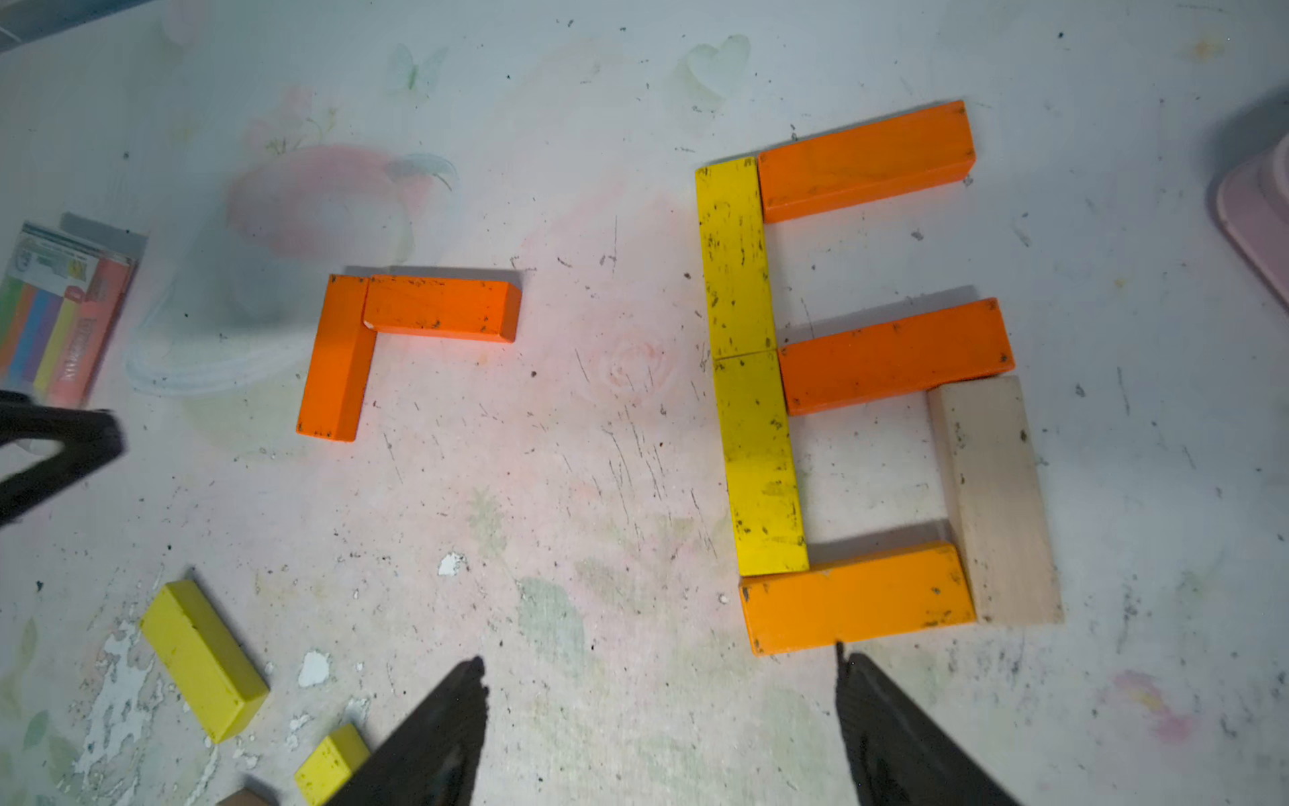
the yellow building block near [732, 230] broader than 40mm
No
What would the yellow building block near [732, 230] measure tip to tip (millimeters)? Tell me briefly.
I'd guess 90mm.
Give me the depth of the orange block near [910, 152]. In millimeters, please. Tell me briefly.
I'd say 203mm.
